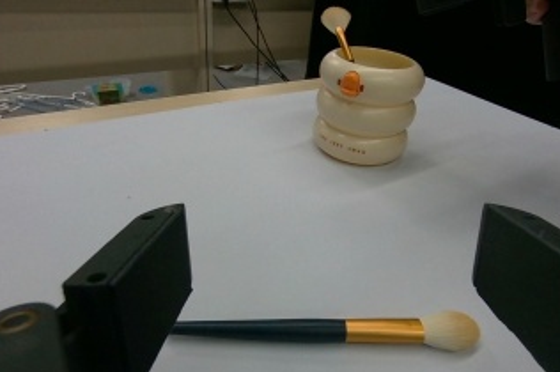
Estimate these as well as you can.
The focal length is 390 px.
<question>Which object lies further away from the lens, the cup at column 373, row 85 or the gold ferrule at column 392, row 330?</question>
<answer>cup</answer>
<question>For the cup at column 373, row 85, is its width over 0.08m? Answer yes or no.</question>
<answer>yes</answer>
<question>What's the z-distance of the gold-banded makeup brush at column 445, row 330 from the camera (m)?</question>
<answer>0.220</answer>
